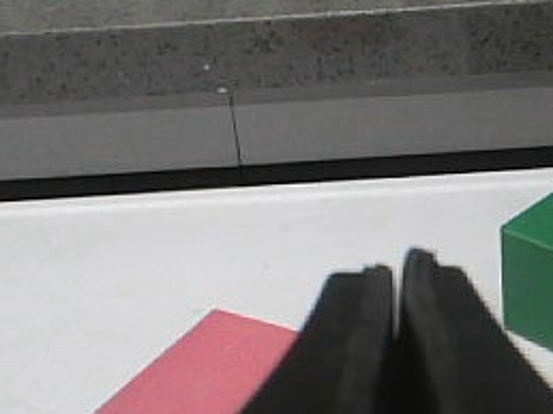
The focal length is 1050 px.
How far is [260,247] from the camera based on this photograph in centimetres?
51.9

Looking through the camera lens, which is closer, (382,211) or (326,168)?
(382,211)

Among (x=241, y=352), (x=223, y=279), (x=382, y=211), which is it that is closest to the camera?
(x=241, y=352)

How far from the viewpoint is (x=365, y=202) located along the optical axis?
0.545 metres

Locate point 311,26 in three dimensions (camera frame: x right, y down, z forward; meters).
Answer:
(0.017, -0.089, 0.522)

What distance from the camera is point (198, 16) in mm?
537

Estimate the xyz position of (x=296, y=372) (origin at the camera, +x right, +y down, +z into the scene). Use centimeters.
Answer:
(0.2, 1.4, 9.1)

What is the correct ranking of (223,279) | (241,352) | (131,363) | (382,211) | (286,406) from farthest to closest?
1. (382,211)
2. (223,279)
3. (131,363)
4. (241,352)
5. (286,406)

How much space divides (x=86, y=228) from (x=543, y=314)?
24.8cm

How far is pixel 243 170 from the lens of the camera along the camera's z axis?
0.584m

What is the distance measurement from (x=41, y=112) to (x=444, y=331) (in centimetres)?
49.4

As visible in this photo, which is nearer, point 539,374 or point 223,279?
point 539,374

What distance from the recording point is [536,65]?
1.716ft

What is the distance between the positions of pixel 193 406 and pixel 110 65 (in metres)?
0.262

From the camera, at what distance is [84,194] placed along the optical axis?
1.983 feet

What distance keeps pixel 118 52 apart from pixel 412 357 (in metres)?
0.455

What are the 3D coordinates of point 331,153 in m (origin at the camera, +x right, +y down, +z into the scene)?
(0.029, -0.029, 0.572)

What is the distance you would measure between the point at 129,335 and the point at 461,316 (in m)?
0.382

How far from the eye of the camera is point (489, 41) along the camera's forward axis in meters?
0.517

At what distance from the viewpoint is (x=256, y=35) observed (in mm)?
527

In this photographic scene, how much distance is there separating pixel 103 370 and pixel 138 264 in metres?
0.078

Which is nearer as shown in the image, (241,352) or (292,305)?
(241,352)

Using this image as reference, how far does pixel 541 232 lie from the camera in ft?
1.326
